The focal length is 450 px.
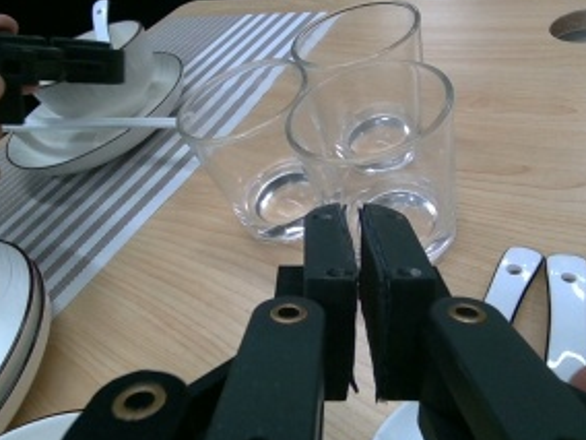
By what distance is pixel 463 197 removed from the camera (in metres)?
0.250

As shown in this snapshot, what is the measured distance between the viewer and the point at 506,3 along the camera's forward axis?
0.381 meters

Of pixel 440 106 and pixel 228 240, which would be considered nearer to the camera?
pixel 440 106

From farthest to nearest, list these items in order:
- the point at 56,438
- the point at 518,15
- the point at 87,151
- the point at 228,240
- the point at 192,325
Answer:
1. the point at 87,151
2. the point at 518,15
3. the point at 228,240
4. the point at 192,325
5. the point at 56,438

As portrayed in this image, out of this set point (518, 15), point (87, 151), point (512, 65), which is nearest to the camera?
point (512, 65)

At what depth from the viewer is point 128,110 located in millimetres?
408

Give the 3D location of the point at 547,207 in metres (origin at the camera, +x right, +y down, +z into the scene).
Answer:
(0.133, -0.006, 0.227)

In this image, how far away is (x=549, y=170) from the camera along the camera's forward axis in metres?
0.243

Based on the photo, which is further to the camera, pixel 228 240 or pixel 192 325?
pixel 228 240

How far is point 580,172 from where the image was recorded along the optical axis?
0.771 ft

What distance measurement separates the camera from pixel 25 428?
13.2 centimetres

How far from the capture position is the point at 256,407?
53mm

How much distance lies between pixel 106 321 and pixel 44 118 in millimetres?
211

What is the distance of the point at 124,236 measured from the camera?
32.8 centimetres

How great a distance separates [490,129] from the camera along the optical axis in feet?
0.921

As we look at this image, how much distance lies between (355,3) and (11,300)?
42.2 cm

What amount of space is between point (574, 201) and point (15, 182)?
470mm

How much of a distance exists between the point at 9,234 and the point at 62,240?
68 mm

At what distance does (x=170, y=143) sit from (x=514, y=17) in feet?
1.023

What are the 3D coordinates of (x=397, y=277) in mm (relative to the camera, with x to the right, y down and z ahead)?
(17, 10, 74)

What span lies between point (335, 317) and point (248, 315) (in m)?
0.173

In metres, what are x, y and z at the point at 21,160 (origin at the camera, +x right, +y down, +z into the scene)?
(-0.241, -0.053, 0.408)

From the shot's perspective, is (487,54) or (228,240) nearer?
(228,240)
